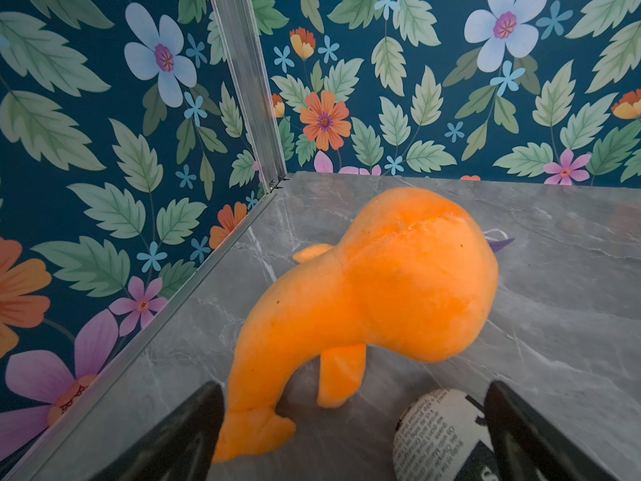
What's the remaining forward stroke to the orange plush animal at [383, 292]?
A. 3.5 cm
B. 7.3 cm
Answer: B
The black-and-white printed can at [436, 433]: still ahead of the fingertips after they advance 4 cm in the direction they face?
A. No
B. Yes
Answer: A
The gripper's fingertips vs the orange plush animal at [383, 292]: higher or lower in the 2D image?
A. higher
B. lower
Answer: B
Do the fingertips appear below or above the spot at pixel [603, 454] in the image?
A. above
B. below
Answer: A
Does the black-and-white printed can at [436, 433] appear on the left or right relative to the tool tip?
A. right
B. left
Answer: A
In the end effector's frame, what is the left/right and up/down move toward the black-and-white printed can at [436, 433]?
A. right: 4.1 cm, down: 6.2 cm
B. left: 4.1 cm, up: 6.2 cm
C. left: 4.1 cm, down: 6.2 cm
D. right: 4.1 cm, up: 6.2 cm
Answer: A
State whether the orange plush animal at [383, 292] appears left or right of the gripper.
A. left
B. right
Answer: B
